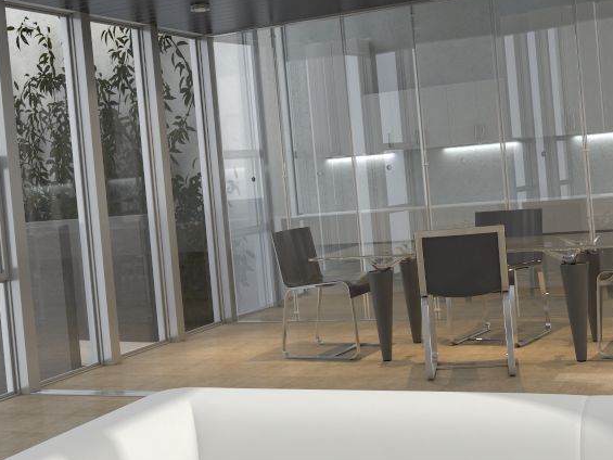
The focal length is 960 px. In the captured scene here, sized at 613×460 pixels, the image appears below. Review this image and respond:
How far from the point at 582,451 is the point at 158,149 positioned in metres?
6.33

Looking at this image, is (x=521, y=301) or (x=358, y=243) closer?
(x=521, y=301)

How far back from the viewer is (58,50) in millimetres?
7194

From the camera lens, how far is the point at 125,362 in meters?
7.48

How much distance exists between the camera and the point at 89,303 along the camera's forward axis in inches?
291

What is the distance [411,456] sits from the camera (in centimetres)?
241

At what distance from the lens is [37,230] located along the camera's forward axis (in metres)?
6.90

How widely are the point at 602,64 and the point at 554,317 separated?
2.04 m

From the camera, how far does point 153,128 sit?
8.16 meters

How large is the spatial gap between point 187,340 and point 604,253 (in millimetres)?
3538

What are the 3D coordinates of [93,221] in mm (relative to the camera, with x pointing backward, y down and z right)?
(-7379, -64, -1622)

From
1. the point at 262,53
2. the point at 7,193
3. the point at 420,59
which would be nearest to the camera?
the point at 7,193

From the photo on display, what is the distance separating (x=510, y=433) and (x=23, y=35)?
18.1 feet

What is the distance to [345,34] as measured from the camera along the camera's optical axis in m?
8.36

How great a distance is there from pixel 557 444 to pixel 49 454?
1203 mm

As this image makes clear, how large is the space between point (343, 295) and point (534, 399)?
20.3 feet

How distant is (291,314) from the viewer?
8771 millimetres

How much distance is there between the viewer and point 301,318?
873 centimetres

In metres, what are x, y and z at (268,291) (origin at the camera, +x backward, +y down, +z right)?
(-8.87, 0.56, -0.35)

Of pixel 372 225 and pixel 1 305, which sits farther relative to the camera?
pixel 372 225

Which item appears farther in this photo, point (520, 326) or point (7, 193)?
point (520, 326)

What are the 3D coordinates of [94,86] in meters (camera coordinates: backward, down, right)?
(-7.38, -1.10, -1.62)

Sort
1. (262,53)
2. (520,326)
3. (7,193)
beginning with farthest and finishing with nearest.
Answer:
1. (262,53)
2. (520,326)
3. (7,193)
